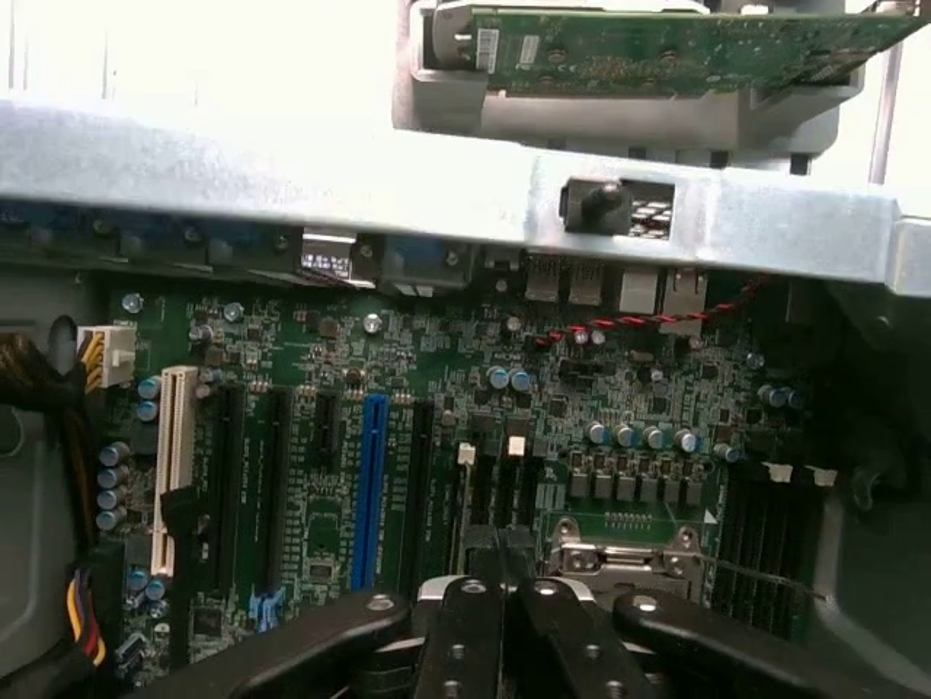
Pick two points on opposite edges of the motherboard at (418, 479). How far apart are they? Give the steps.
True size ≈ 28.9 cm
Edges: (98, 481), (787, 478)
Size in pixels = sqrt((787 - 98)^2 + (481 - 478)^2) = 689 px
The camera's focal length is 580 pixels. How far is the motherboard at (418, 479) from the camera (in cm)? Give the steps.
Depth = focal length * true size / size in pixels = 580 * 28.9 / 689 = 24.3 cm
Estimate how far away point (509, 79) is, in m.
0.22
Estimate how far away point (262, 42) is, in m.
0.24
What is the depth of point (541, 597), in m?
0.10
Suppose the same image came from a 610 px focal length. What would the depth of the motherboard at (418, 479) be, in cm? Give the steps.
Depth = focal length * true size / size in pixels = 610 * 28.9 / 689 = 25.6 cm
